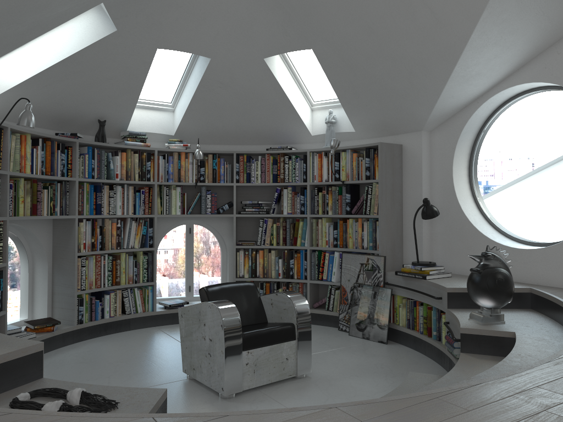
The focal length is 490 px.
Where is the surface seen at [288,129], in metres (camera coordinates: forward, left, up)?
(5.96, -0.08, 0.82)

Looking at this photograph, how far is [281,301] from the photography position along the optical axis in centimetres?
399

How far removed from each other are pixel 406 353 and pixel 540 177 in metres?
20.9

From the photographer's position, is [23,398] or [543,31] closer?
[23,398]

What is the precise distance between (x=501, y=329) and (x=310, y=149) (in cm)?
305

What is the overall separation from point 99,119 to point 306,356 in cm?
334

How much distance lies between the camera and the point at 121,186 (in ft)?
17.8

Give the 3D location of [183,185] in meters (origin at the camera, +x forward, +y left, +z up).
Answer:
(6.05, 1.22, 0.13)

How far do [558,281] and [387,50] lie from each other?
243 centimetres

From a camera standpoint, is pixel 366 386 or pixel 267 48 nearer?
pixel 366 386

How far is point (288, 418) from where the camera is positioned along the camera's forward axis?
1.52 meters

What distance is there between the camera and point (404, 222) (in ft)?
17.4

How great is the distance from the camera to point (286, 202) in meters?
5.90

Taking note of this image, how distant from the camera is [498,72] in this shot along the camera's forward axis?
433 cm

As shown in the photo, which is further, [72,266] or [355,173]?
[355,173]

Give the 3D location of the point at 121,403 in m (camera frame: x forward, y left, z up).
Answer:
(2.07, 0.68, -0.88)

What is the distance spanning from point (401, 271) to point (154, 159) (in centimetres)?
302

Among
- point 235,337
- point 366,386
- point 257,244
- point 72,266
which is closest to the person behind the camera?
point 235,337

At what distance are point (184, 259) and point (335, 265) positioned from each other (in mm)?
27134

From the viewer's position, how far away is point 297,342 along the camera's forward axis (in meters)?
3.83

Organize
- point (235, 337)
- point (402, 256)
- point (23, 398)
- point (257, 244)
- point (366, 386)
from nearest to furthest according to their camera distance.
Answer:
point (23, 398) → point (235, 337) → point (366, 386) → point (402, 256) → point (257, 244)

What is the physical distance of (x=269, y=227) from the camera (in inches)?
232

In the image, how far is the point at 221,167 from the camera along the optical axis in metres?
5.92
